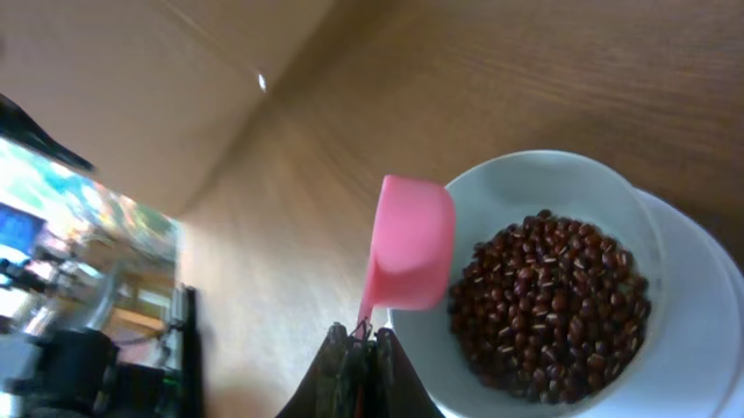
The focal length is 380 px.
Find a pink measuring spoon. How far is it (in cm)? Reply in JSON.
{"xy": [412, 245], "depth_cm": 11.7}
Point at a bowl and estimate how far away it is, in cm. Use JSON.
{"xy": [526, 181], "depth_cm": 18.8}
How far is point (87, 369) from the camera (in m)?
0.394
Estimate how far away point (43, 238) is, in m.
2.022
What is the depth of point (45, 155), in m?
0.208
